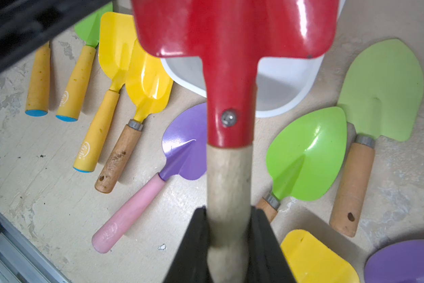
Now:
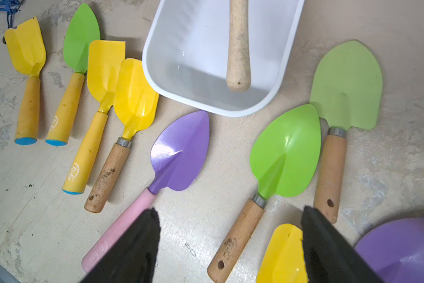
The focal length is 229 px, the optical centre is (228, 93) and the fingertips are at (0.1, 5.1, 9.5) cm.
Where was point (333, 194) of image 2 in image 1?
[355, 208]
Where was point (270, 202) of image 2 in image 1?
[284, 203]
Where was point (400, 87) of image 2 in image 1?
out of view
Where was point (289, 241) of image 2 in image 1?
[301, 246]
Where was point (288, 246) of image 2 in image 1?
[300, 250]
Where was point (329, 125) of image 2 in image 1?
[356, 131]
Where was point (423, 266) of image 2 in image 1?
out of view
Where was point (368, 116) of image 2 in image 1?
[402, 126]
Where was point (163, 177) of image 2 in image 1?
[174, 164]
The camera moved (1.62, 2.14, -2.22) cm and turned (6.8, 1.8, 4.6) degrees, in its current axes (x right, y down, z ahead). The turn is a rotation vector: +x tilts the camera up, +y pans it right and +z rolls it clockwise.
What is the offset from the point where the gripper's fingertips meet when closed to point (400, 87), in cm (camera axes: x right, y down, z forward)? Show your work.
Match in image 1: out of view, so can't triangulate
Estimated depth ≈ 26.3 cm
Right of the camera = (x − centre x) × depth ÷ focal length = (400 − 228) × 26.3 ÷ 229 = 19.8 cm
Down from the camera = (y − centre y) × depth ÷ focal length = (87 − 93) × 26.3 ÷ 229 = -0.7 cm
Offset = (right, down, depth) − fingertips = (19.8, -0.7, 26.3) − (0.1, 5.1, 9.5) = (19.7, -5.8, 16.8) cm
Between the fingers? no
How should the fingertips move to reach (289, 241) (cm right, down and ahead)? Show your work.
Match in image 1: (301, 246)
Lens distortion: small
With the camera's turn undone = (301, 246) rotated by (-6.8, -1.8, -4.6) degrees = (314, 280)
Parallax in y = 280 − 241 = 39 px
Pixels from centre = 280 − 93 = 187 px
Depth = (focal length × move down − pixels from centre × move ahead) ÷ parallax = (229 × 2.14 − 187 × (-2.22)) ÷ 39 = (490.06 − (-415.14)) ÷ 39 = 905.2 ÷ 39 = 23.2 cm
Right of the camera ≈ 6.2 cm
Down from the camera ≈ 14.0 cm
Offset = (right, down, depth) − fingertips = (6.2, 14.0, 23.2) − (0.1, 5.1, 9.5) = (6.1, 8.9, 13.7) cm
Between the fingers? no
